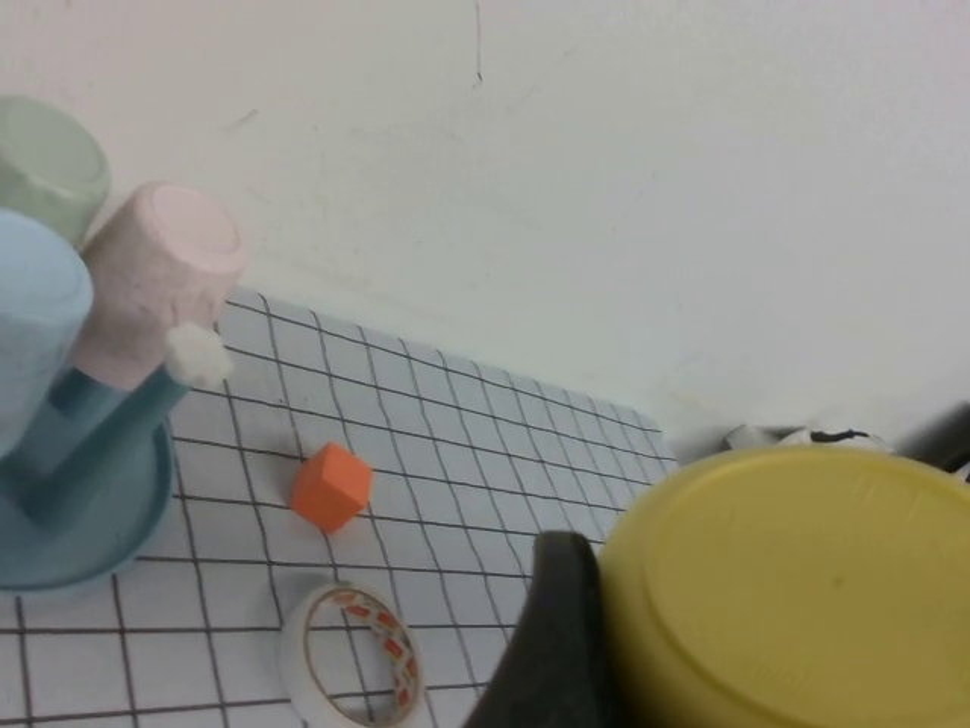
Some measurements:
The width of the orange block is 5 centimetres.
